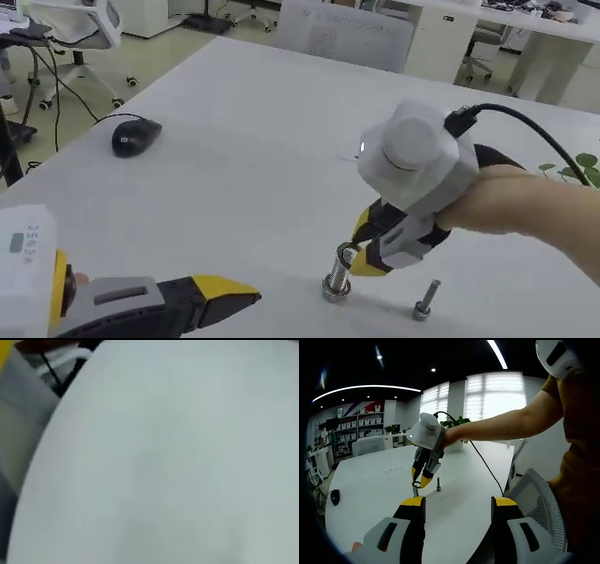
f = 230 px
(1) camera to the point at (210, 368) distance pls
Answer in mm. Answer in a sentence.
Solution: From where the picture was taken, the point at (210, 368) is about 326 mm away.
(2) ok so the point at (194, 345) and the point at (90, 554), which one is further away from the camera in this shot
Answer in a sentence.
Solution: Comparing how far the point at (194, 345) and the point at (90, 554) are from the camera, the farther is the point at (194, 345).
(3) Tell me how far it is between the point at (210, 368) and the point at (194, 345). Answer in mm. Answer in a sentence.
Solution: As the crow flies, the point at (210, 368) to the point at (194, 345) is 72 mm.
(4) How far off is the point at (211, 469) from whoever took this picture? Answer in mm. Answer in a sentence.
Solution: The depth at the point at (211, 469) is 234 mm.
(5) how far between the point at (156, 529) and the point at (211, 469)
Answer in mm. Answer in a sentence.
Solution: A string stretched from the point at (156, 529) to the point at (211, 469) would measure 85 mm.
(6) Compute the depth of the point at (156, 529) in camera coordinates. Answer in mm. Answer in a sentence.
Solution: Relative to the camera, the point at (156, 529) sits at a depth of 208 mm.
(7) How far is the point at (90, 554) away from the point at (257, 379)? Answer in mm. Answer in a sentence.
Solution: The vector from the point at (90, 554) to the point at (257, 379) has a length of 316 mm.
